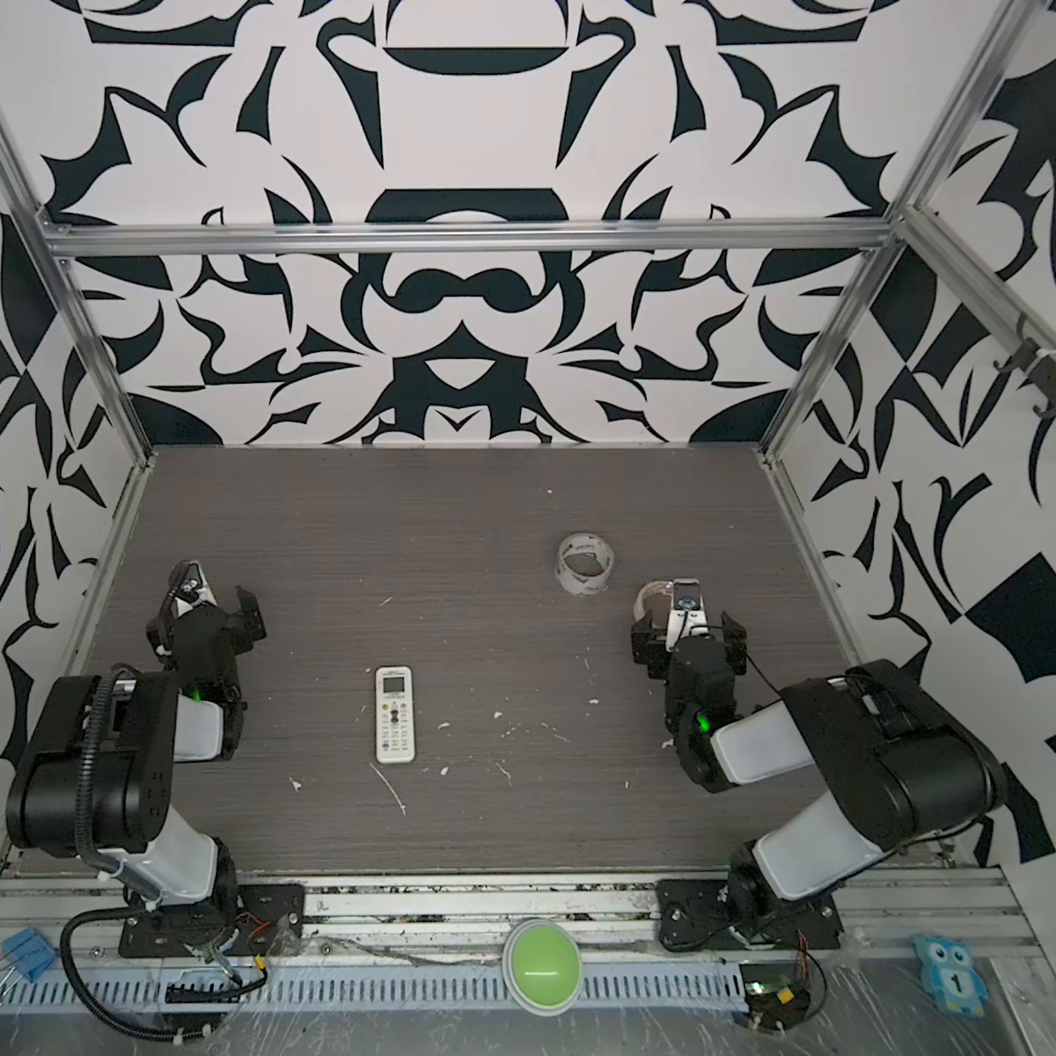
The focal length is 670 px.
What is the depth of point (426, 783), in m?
0.858
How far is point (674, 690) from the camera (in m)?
0.762
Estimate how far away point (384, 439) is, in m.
1.268
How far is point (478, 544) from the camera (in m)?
1.087
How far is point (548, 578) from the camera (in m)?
1.056
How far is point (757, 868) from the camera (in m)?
0.662
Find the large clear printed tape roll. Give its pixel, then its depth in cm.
(575, 583), 100.8 cm
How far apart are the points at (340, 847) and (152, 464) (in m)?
0.765
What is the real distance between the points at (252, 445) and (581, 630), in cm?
69.0
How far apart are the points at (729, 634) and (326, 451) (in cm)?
74.7
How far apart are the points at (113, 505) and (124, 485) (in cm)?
5.3
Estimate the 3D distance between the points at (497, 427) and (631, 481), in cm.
26.7
